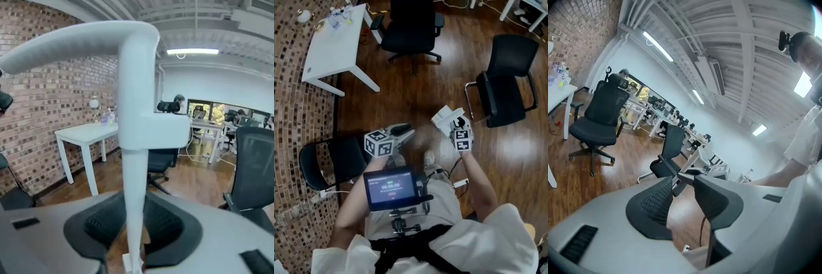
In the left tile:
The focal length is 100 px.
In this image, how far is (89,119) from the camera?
1.54m

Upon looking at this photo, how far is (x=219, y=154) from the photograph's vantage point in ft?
6.95

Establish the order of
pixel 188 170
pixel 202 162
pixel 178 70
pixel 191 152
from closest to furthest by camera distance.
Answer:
pixel 188 170, pixel 202 162, pixel 191 152, pixel 178 70

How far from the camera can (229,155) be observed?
2.01 meters

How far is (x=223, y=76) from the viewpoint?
253.3 cm

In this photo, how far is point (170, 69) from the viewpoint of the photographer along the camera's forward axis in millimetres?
3222

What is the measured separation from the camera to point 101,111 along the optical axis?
175.1 cm

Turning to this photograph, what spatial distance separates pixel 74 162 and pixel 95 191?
66.0 cm

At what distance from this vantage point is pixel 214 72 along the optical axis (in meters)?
2.64

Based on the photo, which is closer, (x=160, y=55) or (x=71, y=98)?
(x=71, y=98)

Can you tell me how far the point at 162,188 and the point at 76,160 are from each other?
130.7cm

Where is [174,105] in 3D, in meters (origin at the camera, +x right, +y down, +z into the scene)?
(0.535, -0.449, 1.384)

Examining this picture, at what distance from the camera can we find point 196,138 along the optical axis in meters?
3.20

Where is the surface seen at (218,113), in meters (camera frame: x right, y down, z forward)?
(2.939, -0.867, 3.071)

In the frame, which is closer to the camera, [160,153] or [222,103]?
[160,153]

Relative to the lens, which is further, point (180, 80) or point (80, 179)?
point (180, 80)

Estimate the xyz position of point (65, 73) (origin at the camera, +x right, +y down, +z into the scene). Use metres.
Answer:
(-0.914, -0.825, 1.029)

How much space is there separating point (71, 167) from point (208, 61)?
4096 mm

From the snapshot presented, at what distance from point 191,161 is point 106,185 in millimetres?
1646

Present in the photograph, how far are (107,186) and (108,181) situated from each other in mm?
95

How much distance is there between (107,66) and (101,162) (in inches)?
71.11

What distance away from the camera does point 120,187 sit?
4.137 ft

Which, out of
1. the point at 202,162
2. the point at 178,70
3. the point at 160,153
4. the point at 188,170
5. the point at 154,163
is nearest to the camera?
the point at 154,163
